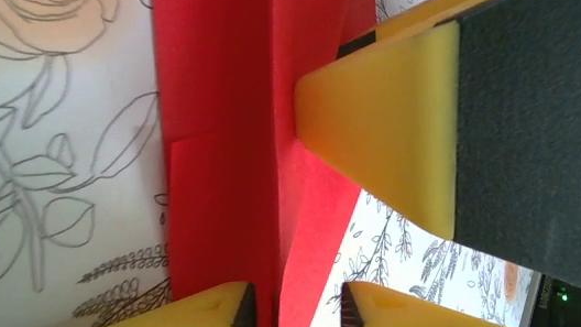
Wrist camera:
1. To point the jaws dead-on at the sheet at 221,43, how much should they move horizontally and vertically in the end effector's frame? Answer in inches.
0.7 inches to the left, 1.9 inches up
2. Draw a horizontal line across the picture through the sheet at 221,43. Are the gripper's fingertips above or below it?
below
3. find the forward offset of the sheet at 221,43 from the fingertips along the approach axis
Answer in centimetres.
3.0 centimetres
